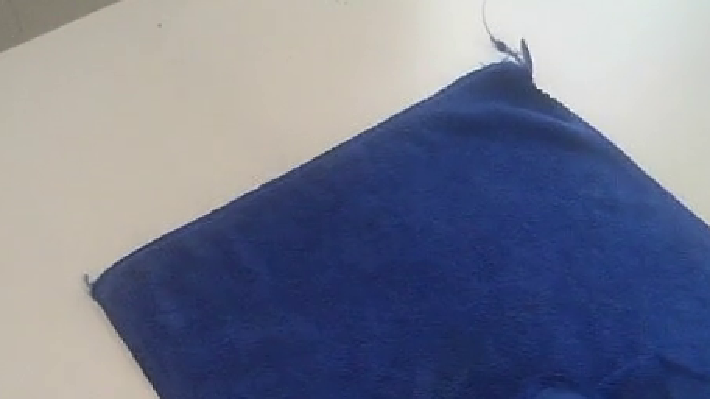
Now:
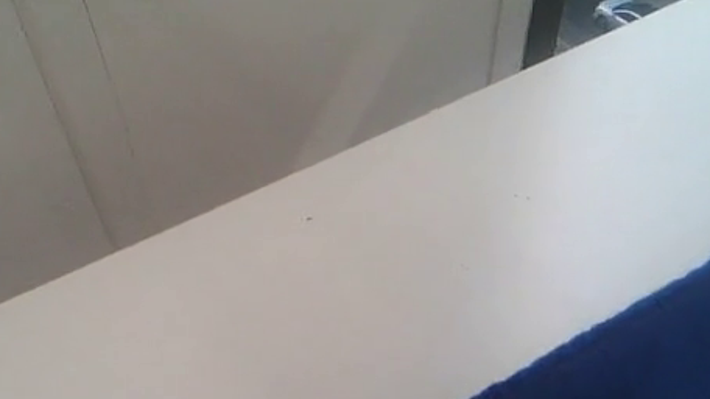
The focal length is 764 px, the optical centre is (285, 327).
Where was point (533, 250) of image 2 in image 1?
[348, 42]
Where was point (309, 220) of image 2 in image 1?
[162, 26]
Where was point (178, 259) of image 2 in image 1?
[46, 61]
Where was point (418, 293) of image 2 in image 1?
[252, 79]
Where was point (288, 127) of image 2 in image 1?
out of view
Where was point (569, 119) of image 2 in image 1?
out of view
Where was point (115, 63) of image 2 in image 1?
out of view
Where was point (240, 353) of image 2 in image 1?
[102, 130]
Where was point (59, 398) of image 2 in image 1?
out of view
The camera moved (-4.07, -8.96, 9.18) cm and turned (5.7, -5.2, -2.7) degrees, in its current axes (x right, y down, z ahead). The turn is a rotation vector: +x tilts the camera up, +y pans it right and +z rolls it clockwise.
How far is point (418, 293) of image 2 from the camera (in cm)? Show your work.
Same point in image 1: (252, 79)
Lens distortion: small
Corrected for the turn = (252, 79) rotated by (-5.7, 5.2, 2.7) degrees = (331, 161)
Parallax in y = 161 − 293 = -132 px
Pixels from centre = 161 − 327 = -166 px
Depth = (focal length × move down − pixels from centre × move ahead) / parallax = (764 × (-8.96) − (-166) × 9.18) / (-132) = (-6845.44 − (-1523.88)) / (-132) = -5321.56 / (-132) = 40.3 cm
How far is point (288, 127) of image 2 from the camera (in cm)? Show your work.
Same point in image 1: out of view, so can't triangulate
Depth by eye ≈ 91.3 cm
